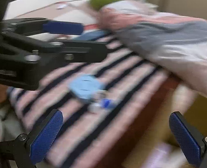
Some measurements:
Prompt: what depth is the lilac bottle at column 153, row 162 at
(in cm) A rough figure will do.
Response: 21 cm

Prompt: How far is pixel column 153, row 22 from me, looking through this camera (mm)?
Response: 506 mm

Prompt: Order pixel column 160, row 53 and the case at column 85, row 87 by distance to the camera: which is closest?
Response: the case at column 85, row 87

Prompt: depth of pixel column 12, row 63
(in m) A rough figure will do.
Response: 0.07 m

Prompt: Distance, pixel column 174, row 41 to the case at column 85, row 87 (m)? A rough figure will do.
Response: 0.39 m

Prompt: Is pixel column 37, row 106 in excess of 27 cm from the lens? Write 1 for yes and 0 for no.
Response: 1

